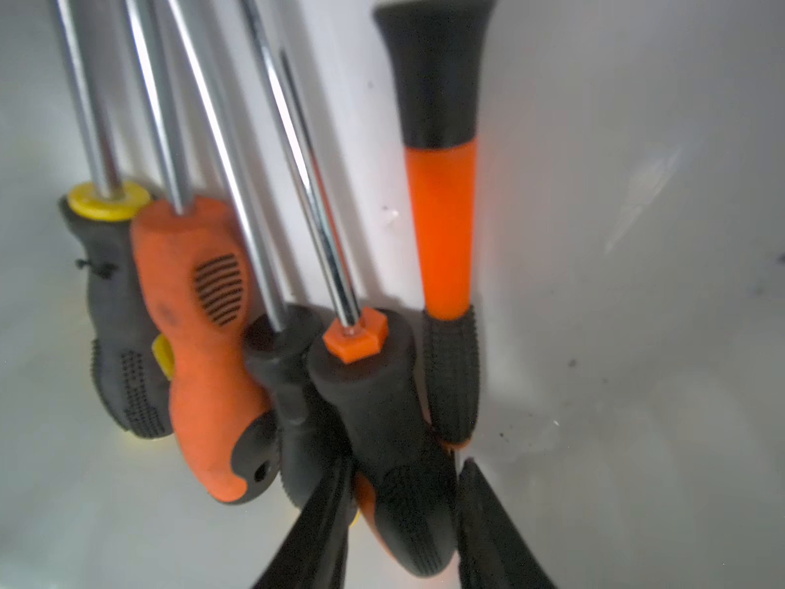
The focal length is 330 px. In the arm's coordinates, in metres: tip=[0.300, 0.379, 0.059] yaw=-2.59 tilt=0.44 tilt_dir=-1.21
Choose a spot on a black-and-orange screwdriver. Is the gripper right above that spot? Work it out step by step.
Black-and-orange screwdriver: pixel (388, 407)
Spot straight below the gripper: (404, 479)
Gap right in the picture ≈ -0.005 m
Gap up in the picture ≈ 0.026 m
Picture right, in the arm's axes = (cos(yaw), sin(yaw)) = (cos(-2.59), sin(-2.59)) = (-0.852, -0.524)
Picture up, in the arm's axes = (-sin(yaw), cos(yaw)) = (0.524, -0.852)
Move = gap right × picture right + gap up × picture up = -0.005 × (-0.852, -0.524) + 0.026 × (0.524, -0.852) = (0.018, -0.020) m
Goal = tip + move = (0.300, 0.379) + (0.018, -0.020) = (0.318, 0.359) m
Length of the move = √(0.018² + (-0.020)²) = 0.027 m
Lined up (within 0.02 m)? 0.027 ≥ 0.02, so no
